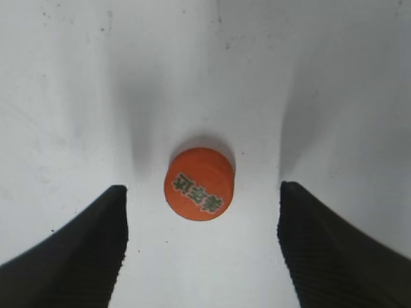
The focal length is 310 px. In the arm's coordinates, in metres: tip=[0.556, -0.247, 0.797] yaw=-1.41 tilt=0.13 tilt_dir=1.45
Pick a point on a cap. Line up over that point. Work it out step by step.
Cap: at (200, 183)
Going straight down, the gripper lands at: (205, 200)
Offset right in the picture: about -0.003 m
Offset up in the picture: about 0.008 m
Picture right, in the arm's axes = (cos(yaw), sin(yaw)) = (cos(-1.41), sin(-1.41)) = (0.160, -0.987)
Picture up, in the arm's axes = (-sin(yaw), cos(yaw)) = (0.987, 0.160)
Move = offset right * picture right + offset up * picture up = -0.003 * (0.160, -0.987) + 0.008 * (0.987, 0.160) = (0.007, 0.004) m
Target = tip + move = (0.556, -0.247) + (0.007, 0.004) = (0.563, -0.243) m
Length of the move = sqrt(0.007^2 + 0.004^2) = 0.008 m
Lined up to begin with (within 0.02 m)? 0.008 < 0.02, so yes
